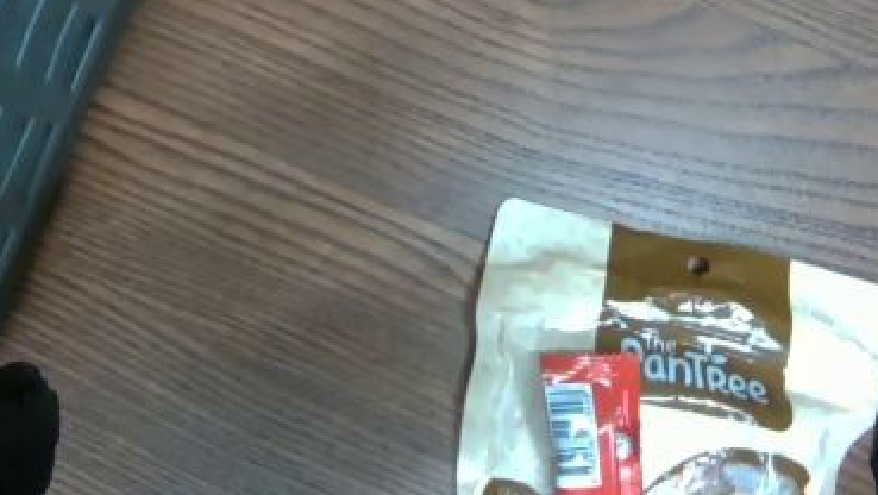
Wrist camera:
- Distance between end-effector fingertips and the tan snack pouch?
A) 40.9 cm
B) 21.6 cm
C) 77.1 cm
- B
